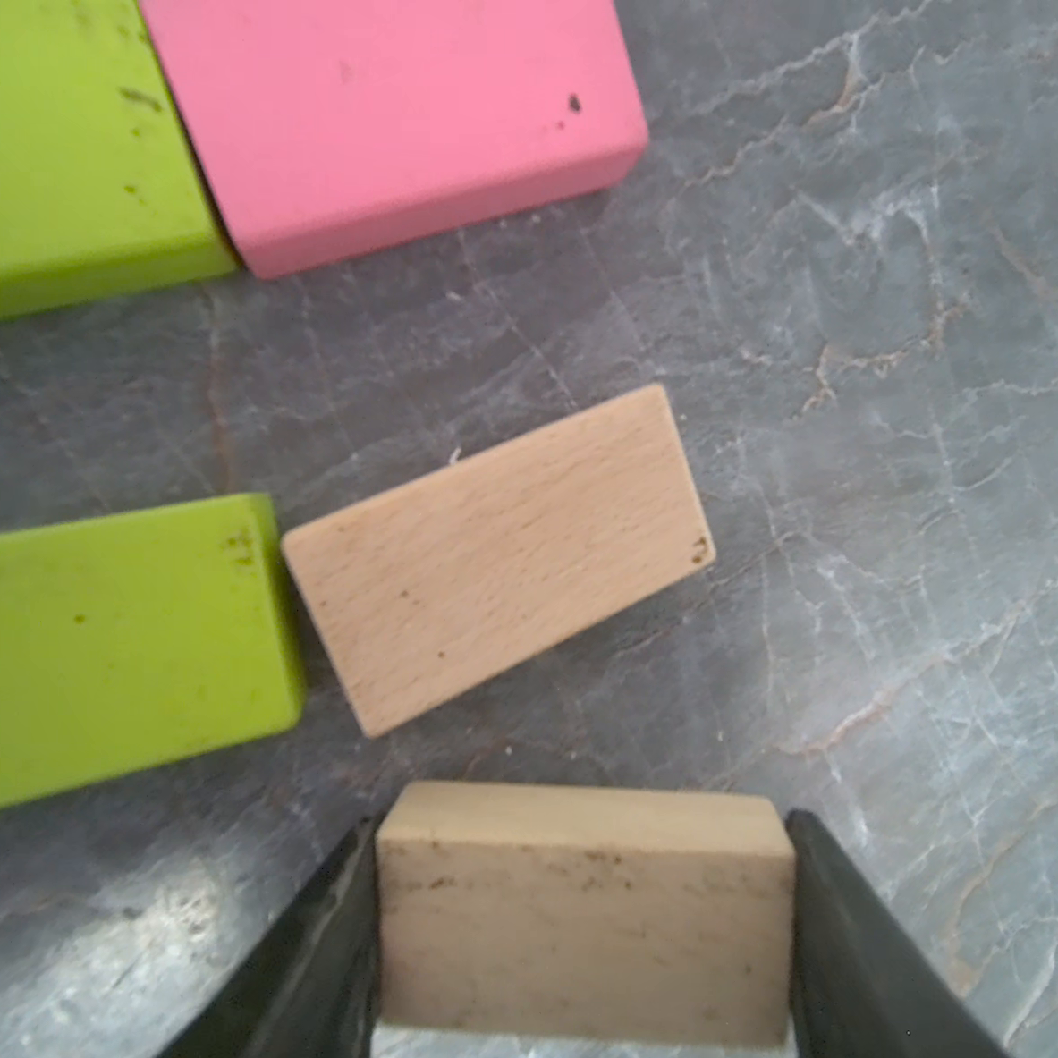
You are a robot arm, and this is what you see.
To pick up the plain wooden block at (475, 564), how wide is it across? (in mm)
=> 29 millimetres
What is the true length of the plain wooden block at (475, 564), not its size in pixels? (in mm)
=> 58 millimetres
